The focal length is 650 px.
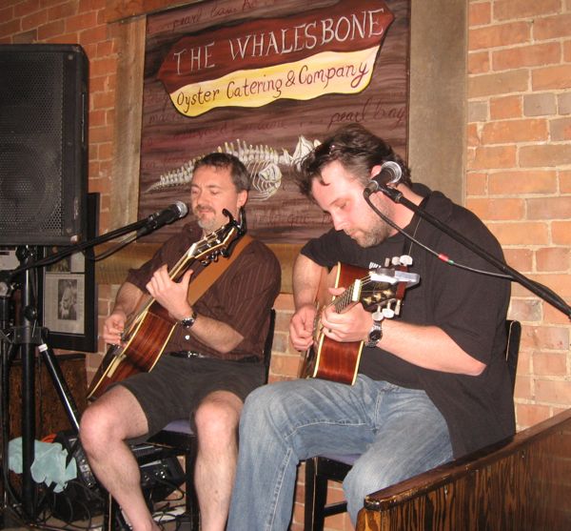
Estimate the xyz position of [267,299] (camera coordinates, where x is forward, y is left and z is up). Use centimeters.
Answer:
(266, 7, -14)

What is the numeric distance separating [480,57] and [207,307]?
1.47 m

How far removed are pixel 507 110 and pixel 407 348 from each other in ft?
3.73

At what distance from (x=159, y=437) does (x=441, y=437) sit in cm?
110

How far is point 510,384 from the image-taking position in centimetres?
203

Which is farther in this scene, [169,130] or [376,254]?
[169,130]

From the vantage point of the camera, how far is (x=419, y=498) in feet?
4.22

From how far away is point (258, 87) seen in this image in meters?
3.15

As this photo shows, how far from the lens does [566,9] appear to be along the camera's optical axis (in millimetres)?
2357

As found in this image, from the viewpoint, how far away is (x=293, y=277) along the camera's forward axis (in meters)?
2.60

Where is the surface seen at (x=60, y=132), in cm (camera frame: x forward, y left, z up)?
(273, 95, 56)

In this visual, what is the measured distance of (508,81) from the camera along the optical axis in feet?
8.09

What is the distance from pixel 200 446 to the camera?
224 centimetres

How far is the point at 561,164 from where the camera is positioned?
92.5 inches

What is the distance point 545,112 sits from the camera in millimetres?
2387

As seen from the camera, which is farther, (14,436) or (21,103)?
(14,436)

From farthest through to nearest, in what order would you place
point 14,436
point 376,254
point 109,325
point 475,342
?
1. point 14,436
2. point 109,325
3. point 376,254
4. point 475,342

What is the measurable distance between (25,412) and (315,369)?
136 centimetres

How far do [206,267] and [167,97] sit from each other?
1.22 metres

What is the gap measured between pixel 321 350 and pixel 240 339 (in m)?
0.59

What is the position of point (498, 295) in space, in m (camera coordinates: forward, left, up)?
(1.87, -0.61, -0.08)

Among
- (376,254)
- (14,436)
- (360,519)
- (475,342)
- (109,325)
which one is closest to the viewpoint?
(360,519)

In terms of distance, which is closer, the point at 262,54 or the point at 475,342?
the point at 475,342
